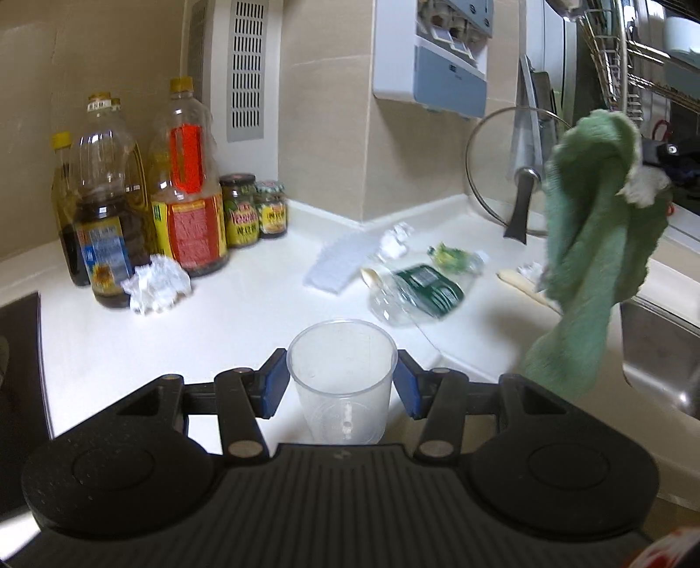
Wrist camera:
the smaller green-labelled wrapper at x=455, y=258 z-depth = 50.6cm.
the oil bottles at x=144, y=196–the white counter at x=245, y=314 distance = 22.1cm.
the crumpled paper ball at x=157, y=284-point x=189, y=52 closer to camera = The crumpled paper ball at x=157, y=284.
